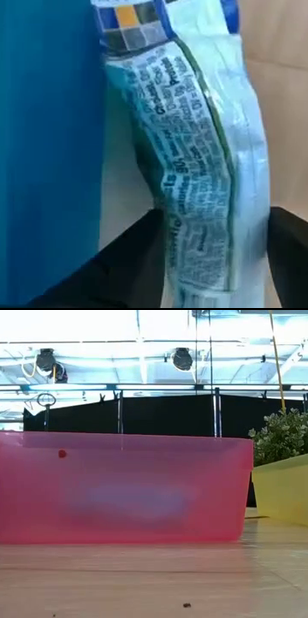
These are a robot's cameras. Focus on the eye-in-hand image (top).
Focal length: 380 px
depth of the silver-blue granola bar at (192, 162) = 9 centimetres.
measured depth of the surface at (235, 306) = 10 centimetres.
depth to the surface at (96, 282) = 7 centimetres.
distance between the silver-blue granola bar at (192, 162) and the surface at (159, 245) = 2 centimetres.
camera-to-surface at (205, 283) distance = 10 centimetres.
more remote of the surface at (159, 245) and the surface at (243, 22) = The surface at (243, 22).
measured depth of the surface at (176, 199) = 10 centimetres.
the surface at (177, 246) distance from lens = 10 centimetres.
